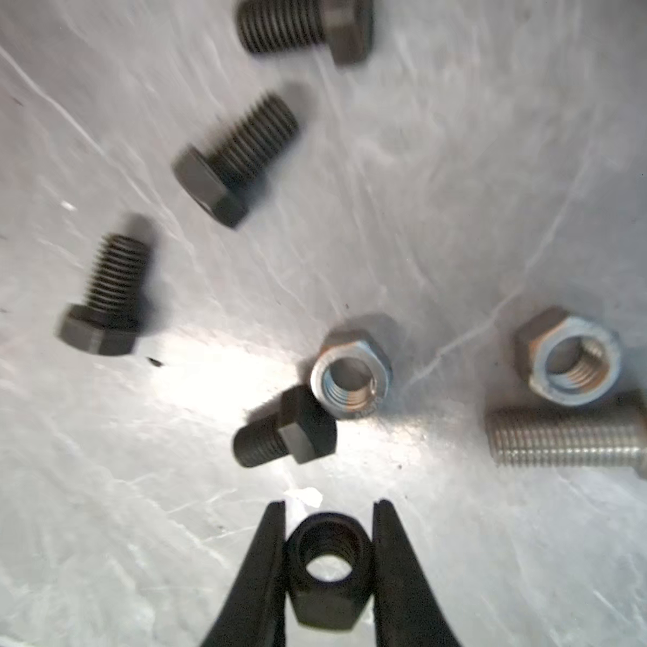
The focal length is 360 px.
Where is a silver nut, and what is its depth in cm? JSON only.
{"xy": [556, 333], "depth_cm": 10.1}
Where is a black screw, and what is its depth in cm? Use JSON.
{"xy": [214, 176], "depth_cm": 9.4}
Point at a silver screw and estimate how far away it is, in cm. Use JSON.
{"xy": [646, 434], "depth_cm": 9.7}
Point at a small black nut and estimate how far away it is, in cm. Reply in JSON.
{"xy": [329, 605], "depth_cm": 8.1}
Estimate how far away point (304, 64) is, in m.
0.10
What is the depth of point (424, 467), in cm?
12.8
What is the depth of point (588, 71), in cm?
9.6
